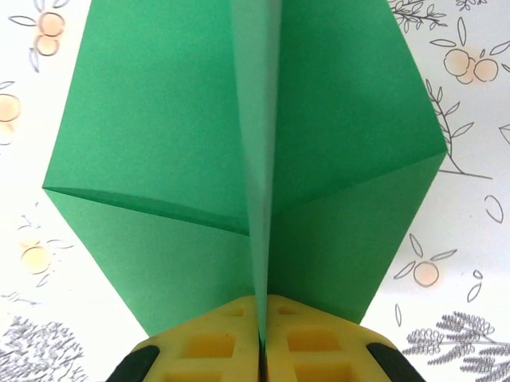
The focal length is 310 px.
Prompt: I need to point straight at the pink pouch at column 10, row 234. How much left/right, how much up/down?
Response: I can't spot any pink pouch.

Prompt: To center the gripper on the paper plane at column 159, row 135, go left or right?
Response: Left, no doubt.

